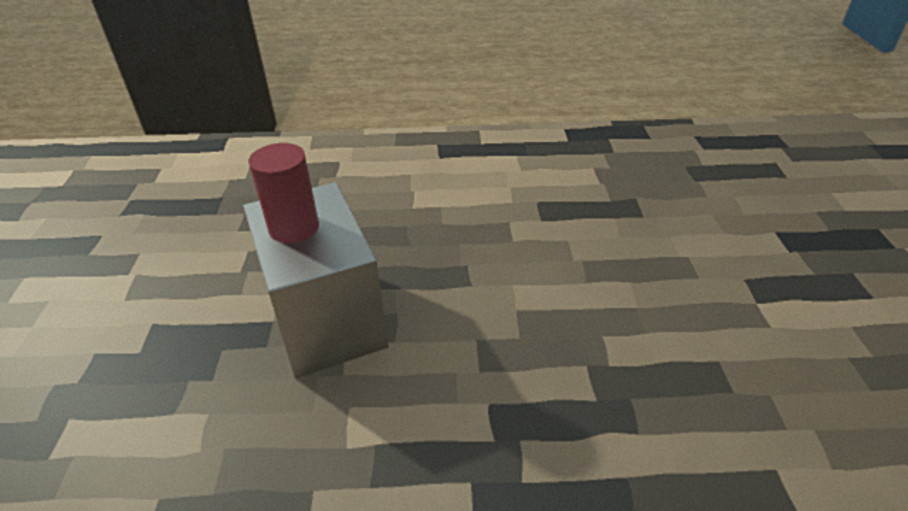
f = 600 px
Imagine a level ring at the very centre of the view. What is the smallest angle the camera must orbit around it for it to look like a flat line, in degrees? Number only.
41
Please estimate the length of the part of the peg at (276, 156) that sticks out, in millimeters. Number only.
34
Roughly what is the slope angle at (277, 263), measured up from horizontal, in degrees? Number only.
0
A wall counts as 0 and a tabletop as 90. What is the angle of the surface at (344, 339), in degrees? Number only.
0
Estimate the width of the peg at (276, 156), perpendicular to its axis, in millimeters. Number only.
21
